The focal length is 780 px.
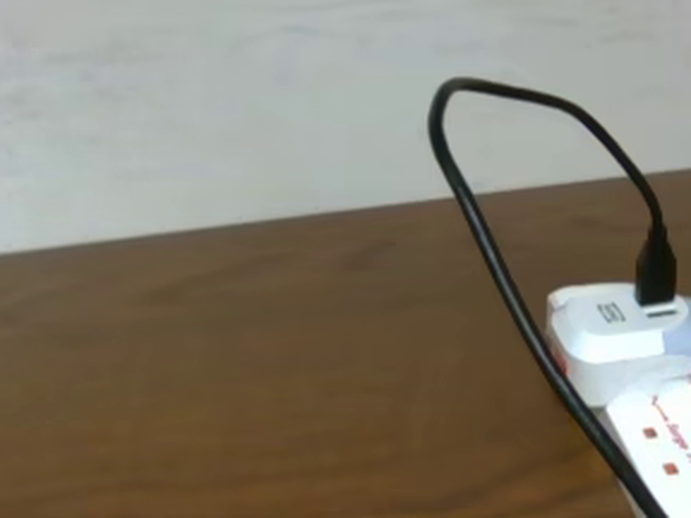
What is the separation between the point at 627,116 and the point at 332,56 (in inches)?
9.05

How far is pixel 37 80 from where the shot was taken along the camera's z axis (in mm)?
583

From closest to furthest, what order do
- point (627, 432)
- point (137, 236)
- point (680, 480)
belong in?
point (680, 480)
point (627, 432)
point (137, 236)

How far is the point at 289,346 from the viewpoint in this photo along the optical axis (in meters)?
0.46

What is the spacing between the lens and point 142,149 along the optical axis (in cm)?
60.6

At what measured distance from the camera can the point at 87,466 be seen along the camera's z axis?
38.8cm

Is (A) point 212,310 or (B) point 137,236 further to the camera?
(B) point 137,236

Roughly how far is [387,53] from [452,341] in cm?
24.1

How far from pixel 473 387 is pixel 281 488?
11.3 centimetres

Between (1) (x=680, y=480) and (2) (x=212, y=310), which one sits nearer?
(1) (x=680, y=480)

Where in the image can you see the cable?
[514,298]

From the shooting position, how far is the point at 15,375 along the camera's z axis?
18.64 inches

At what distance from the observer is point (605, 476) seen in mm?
327

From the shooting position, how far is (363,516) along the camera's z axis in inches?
12.93

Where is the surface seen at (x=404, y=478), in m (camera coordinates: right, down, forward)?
(0.027, 0.100, 0.346)

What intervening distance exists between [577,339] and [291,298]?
8.34 inches

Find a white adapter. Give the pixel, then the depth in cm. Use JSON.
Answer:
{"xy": [625, 329], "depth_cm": 34.9}

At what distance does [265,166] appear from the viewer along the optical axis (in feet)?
2.02

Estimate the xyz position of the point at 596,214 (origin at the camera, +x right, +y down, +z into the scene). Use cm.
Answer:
(18.1, -3.2, 55.7)
